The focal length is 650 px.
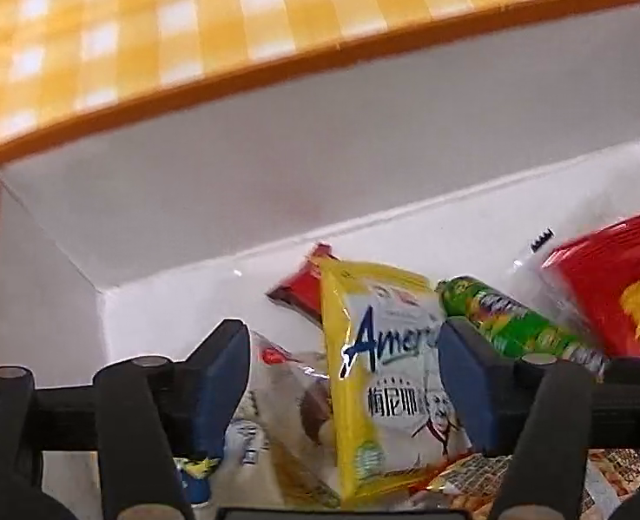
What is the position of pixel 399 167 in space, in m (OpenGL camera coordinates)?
(0.033, 0.039, -0.271)

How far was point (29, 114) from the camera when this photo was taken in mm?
371

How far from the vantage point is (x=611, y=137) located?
290 millimetres

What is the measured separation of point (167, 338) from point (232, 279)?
0.133 ft

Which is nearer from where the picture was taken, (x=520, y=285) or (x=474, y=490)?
(x=474, y=490)

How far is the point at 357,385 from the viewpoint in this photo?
20.7cm

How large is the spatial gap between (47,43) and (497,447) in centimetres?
41.1

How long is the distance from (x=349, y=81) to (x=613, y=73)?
0.119 meters

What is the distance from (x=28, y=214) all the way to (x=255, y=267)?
0.106 m

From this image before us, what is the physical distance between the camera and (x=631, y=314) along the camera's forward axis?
214mm

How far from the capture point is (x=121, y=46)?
389 millimetres

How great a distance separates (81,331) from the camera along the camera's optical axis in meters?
0.262

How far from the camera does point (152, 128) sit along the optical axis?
0.216 meters

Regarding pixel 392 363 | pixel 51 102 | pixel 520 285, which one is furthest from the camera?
pixel 51 102

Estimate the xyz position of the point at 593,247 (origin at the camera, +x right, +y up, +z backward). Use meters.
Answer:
(0.105, 0.003, -0.234)

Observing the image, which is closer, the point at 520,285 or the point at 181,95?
the point at 181,95

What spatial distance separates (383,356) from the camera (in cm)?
21.8

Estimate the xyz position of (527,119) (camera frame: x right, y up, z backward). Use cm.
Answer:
(8.9, 5.9, -26.3)

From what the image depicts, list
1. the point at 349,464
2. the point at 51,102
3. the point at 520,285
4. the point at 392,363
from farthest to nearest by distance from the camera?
the point at 51,102
the point at 520,285
the point at 392,363
the point at 349,464

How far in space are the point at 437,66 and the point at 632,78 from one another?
10.0 centimetres

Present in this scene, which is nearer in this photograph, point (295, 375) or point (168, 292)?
point (295, 375)

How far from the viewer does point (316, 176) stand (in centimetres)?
26.2

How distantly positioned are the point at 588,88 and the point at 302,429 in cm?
18.1
